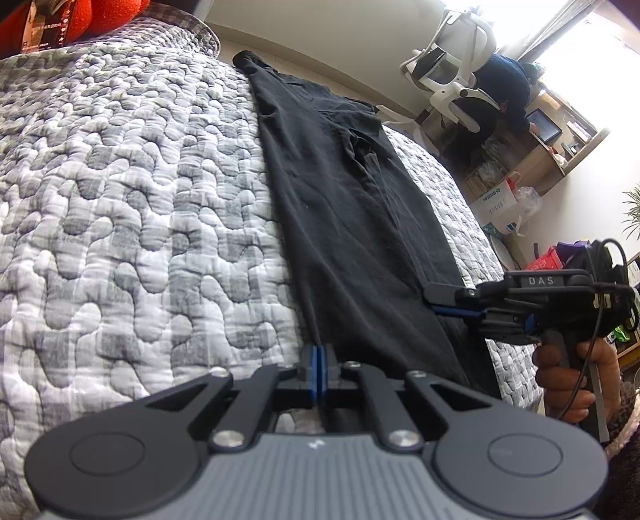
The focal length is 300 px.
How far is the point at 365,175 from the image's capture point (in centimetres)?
27.4

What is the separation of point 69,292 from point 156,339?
0.164 feet

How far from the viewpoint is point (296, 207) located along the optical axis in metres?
0.21

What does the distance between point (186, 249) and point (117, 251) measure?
4.0 cm

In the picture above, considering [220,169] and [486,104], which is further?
[486,104]

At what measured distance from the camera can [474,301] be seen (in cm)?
20.5

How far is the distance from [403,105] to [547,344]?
2.41 metres

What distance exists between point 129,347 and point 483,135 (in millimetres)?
2304

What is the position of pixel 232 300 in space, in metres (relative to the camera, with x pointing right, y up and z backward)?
(-0.045, -0.010, -0.159)

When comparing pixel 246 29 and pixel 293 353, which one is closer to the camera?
pixel 293 353

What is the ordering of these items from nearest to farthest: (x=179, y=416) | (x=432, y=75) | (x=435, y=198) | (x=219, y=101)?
(x=179, y=416) < (x=219, y=101) < (x=435, y=198) < (x=432, y=75)

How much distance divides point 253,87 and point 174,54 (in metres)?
0.11

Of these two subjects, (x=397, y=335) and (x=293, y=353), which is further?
(x=397, y=335)

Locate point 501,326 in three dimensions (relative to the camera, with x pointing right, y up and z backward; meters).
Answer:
(0.164, -0.040, -0.227)

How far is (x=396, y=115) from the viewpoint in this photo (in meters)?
1.71

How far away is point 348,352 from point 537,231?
2046 millimetres

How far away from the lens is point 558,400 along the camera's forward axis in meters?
0.17

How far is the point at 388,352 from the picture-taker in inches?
7.04

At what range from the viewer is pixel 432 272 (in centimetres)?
26.1

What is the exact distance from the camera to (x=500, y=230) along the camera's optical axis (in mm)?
1628

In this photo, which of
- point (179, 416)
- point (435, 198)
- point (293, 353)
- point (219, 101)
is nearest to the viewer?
point (179, 416)

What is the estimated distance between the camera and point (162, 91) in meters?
0.20

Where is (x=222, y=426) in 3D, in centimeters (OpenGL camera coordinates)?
(-2.3, -3.6, -6.6)
